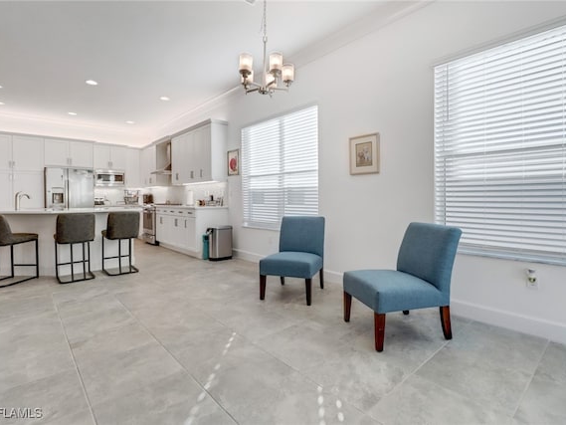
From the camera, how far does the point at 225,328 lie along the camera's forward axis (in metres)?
2.52

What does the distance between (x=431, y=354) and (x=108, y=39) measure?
194 inches

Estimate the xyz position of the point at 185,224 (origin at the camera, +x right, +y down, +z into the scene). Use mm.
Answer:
(-1956, 241, 5879)

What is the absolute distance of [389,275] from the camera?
2465 mm

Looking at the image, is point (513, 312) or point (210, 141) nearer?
point (513, 312)

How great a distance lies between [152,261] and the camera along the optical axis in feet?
17.7

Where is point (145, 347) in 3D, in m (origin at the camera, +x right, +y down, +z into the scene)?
(-1.04, 1.03, 2.22)

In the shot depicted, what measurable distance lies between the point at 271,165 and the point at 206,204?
2114 mm

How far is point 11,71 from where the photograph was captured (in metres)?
4.68

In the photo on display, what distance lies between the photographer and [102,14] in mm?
3262

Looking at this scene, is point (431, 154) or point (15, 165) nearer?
point (431, 154)

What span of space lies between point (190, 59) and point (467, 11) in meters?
3.50

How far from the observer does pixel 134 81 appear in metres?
5.07

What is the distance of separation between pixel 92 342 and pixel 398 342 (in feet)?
7.90

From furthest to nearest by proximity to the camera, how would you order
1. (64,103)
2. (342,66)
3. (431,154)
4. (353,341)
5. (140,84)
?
(64,103), (140,84), (342,66), (431,154), (353,341)

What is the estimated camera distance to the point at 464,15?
2621mm

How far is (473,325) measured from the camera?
98.9 inches

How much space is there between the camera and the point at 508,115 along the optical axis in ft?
8.01

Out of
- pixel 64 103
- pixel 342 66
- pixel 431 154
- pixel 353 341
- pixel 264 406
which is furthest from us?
pixel 64 103

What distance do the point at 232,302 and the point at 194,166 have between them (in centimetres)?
380

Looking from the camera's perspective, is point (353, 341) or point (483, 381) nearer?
point (483, 381)

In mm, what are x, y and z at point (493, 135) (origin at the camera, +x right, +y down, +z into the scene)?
(1888, -684, 2521)

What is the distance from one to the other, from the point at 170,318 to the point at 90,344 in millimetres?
646
